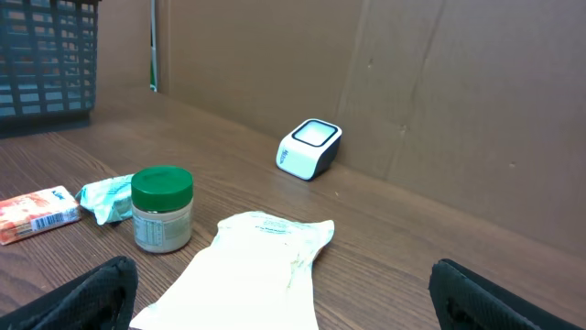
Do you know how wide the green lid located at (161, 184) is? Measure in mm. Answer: 62mm
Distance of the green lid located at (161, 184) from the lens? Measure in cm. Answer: 32.6cm
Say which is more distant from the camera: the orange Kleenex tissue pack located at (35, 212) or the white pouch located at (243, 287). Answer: the orange Kleenex tissue pack
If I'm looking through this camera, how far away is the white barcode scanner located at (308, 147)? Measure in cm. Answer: 57.0cm
